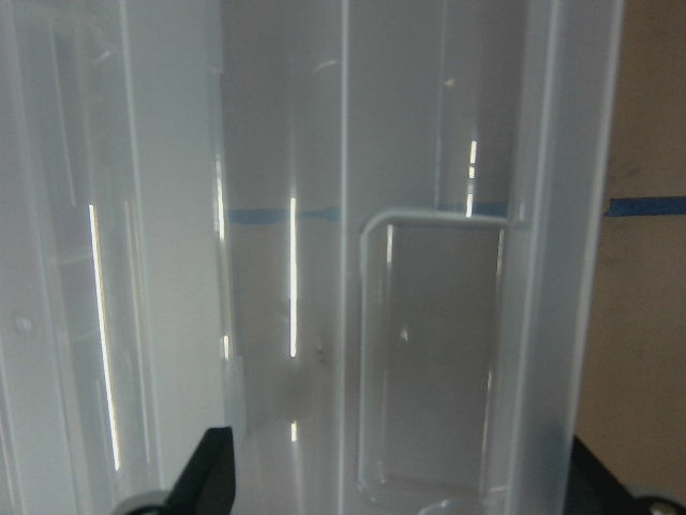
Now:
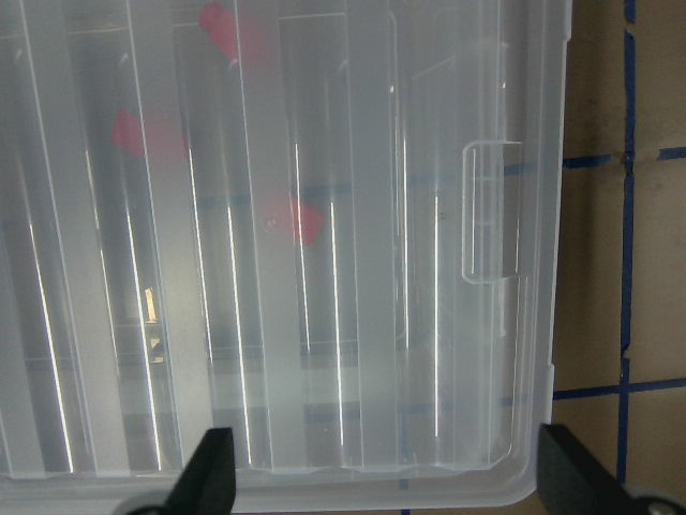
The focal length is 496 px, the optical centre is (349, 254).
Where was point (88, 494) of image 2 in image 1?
out of view
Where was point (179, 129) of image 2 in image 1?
out of view
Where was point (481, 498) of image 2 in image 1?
out of view
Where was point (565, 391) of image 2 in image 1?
out of view
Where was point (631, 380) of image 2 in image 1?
out of view
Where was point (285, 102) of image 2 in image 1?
out of view
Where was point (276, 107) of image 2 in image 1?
out of view
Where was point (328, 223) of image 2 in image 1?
out of view
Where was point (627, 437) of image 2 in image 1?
out of view
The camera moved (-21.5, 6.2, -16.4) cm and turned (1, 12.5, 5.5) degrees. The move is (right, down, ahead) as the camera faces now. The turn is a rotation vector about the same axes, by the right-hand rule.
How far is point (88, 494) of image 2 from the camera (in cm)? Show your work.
Match in image 1: out of view, so can't triangulate
Depth by eye ~ 33.5 cm
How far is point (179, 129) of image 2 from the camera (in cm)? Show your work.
Match in image 1: out of view, so can't triangulate
Depth by eye ~ 30.5 cm
